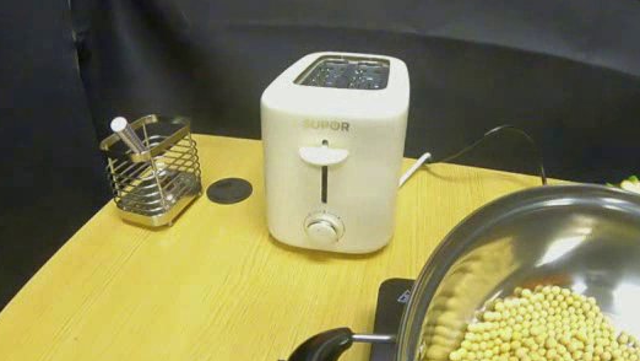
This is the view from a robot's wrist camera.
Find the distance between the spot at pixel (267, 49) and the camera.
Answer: roughly 0.530 m
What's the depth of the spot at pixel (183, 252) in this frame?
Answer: roughly 0.338 m
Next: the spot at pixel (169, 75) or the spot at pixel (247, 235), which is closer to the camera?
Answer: the spot at pixel (247, 235)
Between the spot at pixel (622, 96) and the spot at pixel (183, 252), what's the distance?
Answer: roughly 0.663 m
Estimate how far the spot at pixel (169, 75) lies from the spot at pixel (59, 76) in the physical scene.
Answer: roughly 0.207 m
